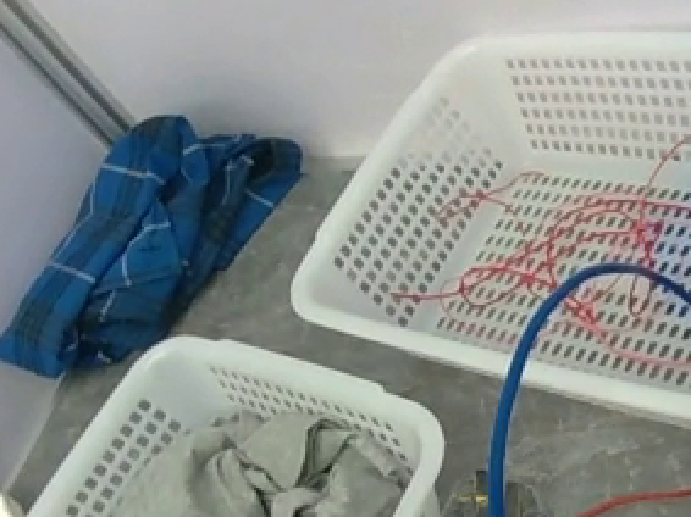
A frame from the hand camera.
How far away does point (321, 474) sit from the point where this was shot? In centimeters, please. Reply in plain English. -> Point (321, 474) lies at roughly 59.2 cm from the camera.
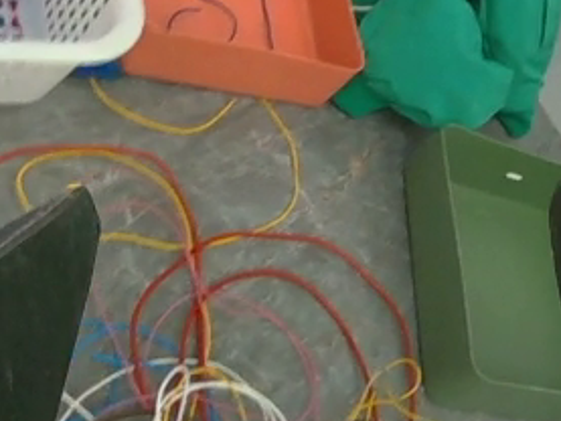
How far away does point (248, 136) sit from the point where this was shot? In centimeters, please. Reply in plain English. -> Point (248, 136) lies at roughly 59.5 cm from the camera.
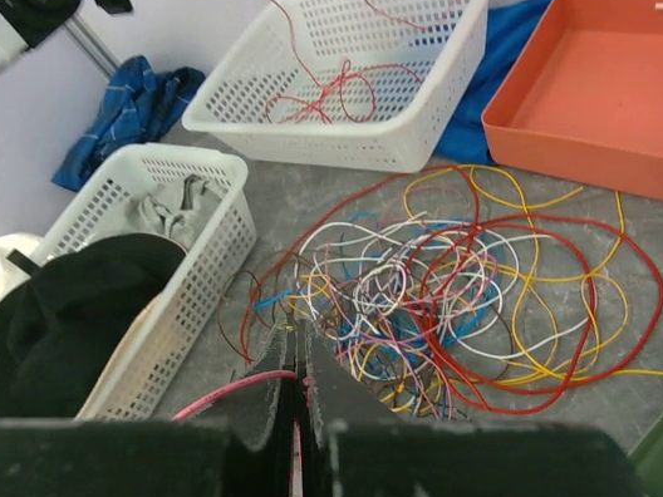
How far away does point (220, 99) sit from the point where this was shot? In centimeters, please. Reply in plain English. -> Point (220, 99) lies at roughly 66.2 cm from the camera.
